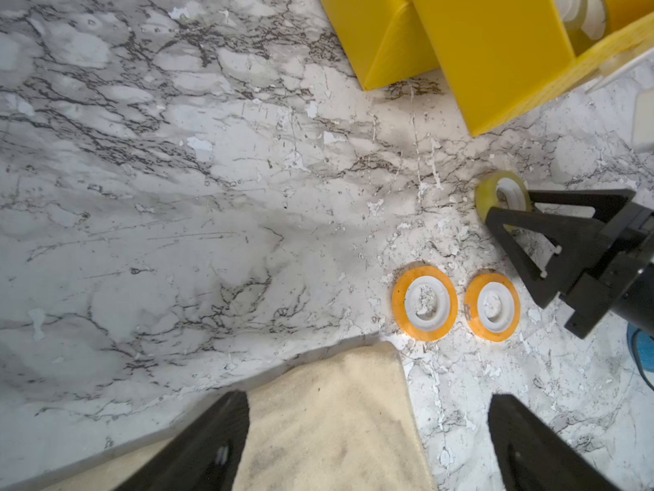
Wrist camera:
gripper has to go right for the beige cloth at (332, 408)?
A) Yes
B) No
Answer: B
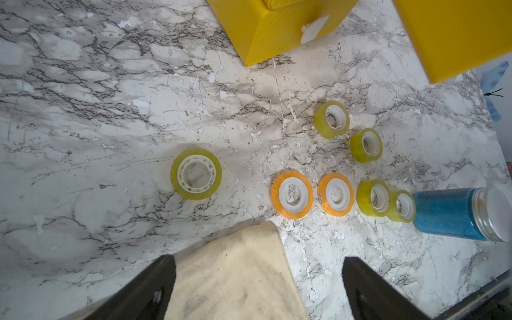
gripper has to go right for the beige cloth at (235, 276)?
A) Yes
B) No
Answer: B
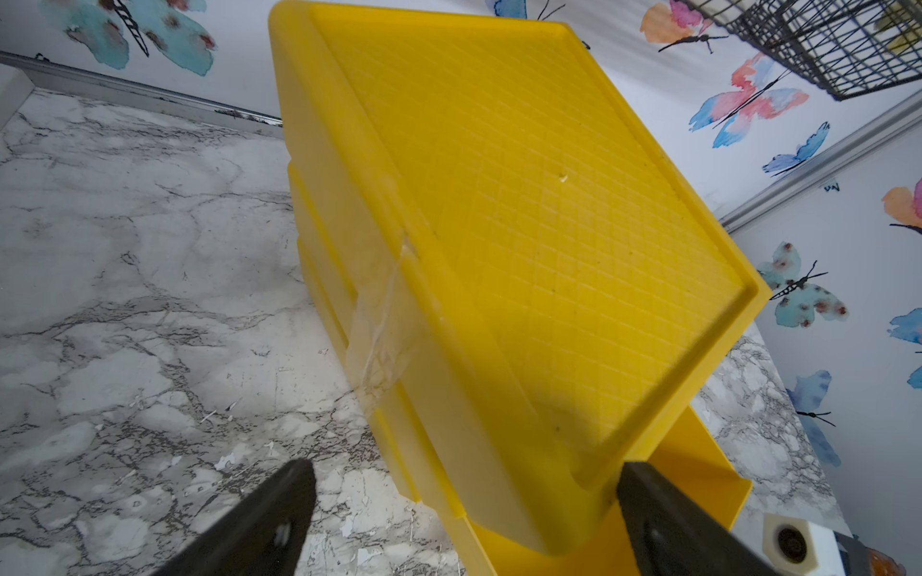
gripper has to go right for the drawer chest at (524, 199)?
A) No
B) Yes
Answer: B
